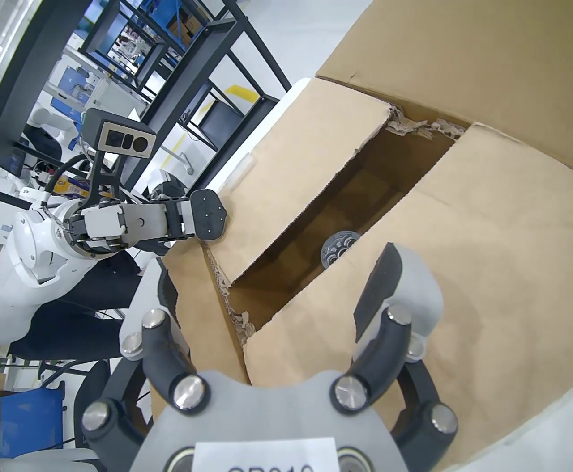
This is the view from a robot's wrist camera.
farther from camera: the point at column 480, row 113 than the point at column 361, row 359? Reply YES or NO.
Answer: YES.
Distance from camera: which is greater, the point at column 203, row 259 or the point at column 404, row 86?
Answer: The point at column 203, row 259.
How far does the camera sit from the point at column 311, row 147? In centimeters, please.
Answer: 20.3 cm.
How much distance separates the camera from the point at column 101, row 206? In centimeters, please.
Answer: 19.7 cm.
What is the depth value of the point at column 408, row 23? In centimeters, please.
Answer: 16.9 cm.
Could you tell me how far apart the point at column 480, row 113 and the point at column 203, row 259 really are? In centimeters, please.
Answer: 26.6 cm.
how far the point at column 408, row 23 from the point at column 361, row 359
In centimeters, please.
Answer: 26.7 cm.
